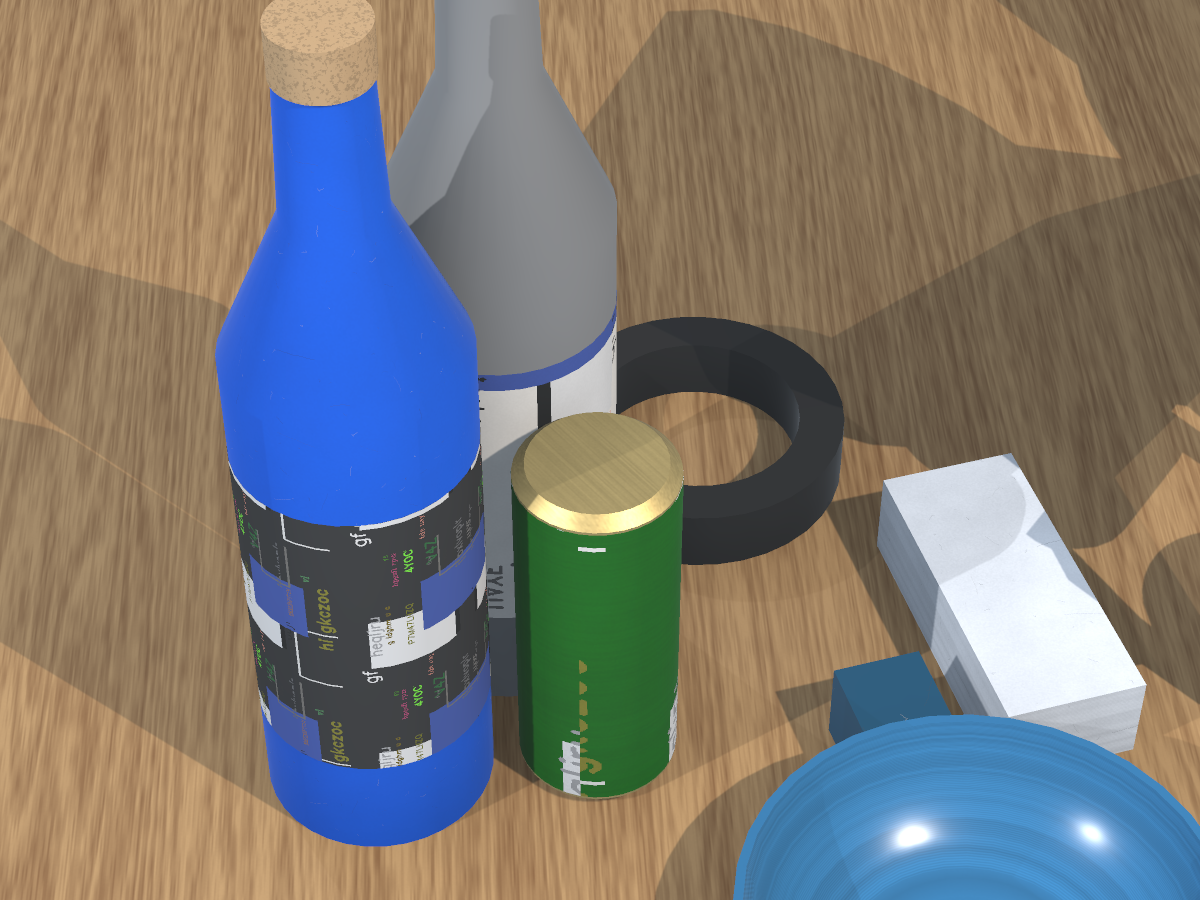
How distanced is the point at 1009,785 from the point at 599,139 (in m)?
0.395

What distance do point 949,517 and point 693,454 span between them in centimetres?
11.5

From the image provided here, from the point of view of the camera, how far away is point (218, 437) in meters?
1.042

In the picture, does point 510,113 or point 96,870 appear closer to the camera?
point 510,113

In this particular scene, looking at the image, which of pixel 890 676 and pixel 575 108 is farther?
pixel 575 108

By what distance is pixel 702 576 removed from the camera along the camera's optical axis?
38.96 inches

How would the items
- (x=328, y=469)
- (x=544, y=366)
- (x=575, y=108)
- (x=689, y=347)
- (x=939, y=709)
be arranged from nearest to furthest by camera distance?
1. (x=328, y=469)
2. (x=544, y=366)
3. (x=939, y=709)
4. (x=689, y=347)
5. (x=575, y=108)

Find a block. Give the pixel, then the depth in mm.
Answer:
(1007, 603), 935 mm

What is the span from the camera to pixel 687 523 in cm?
97.9

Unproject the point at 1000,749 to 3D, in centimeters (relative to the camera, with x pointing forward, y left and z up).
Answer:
(89.2, -13.0, -9.7)

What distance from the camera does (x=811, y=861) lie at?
876mm

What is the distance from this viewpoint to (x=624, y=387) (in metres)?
1.044

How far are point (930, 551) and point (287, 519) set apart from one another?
10.07 inches

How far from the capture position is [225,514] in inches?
39.85

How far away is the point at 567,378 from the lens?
855 millimetres

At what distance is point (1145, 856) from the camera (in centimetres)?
87.1

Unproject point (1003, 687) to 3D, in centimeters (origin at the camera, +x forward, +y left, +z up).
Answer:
(90.8, -13.3, -7.8)

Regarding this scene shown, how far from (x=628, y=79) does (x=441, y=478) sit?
44.3 cm
